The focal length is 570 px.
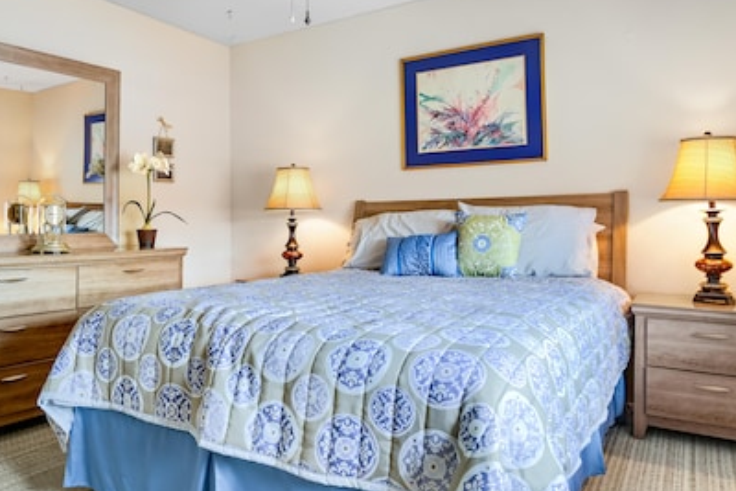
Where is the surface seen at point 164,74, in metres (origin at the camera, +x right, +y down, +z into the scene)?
(-1.54, -1.29, 4.09)

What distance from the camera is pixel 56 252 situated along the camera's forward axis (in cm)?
298

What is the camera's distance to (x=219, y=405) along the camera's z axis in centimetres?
155

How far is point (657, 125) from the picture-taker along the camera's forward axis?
336cm

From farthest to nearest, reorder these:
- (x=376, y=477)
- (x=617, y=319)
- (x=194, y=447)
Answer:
(x=617, y=319) → (x=194, y=447) → (x=376, y=477)

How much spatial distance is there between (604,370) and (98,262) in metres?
2.54

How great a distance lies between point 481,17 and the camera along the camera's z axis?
148 inches

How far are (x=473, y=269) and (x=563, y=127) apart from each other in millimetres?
1102

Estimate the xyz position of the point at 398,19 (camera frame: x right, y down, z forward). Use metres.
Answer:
(0.19, -1.57, 4.02)

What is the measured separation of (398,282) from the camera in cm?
287

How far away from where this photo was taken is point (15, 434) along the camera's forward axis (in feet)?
8.73

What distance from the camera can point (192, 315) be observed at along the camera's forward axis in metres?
1.80

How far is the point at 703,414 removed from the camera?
9.29ft

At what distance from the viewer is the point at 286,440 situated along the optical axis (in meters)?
1.47

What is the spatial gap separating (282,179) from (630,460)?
266 cm

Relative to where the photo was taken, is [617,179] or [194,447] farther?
[617,179]

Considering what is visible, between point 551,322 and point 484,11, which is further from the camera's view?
point 484,11

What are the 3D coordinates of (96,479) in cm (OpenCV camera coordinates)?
(-100, 87, 196)

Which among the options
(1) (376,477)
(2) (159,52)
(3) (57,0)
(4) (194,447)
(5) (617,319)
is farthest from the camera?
(2) (159,52)

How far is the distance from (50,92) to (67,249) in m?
0.97

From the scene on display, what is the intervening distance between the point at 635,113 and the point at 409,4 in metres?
1.61

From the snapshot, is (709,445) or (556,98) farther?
(556,98)

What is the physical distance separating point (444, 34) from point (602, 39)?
0.95m
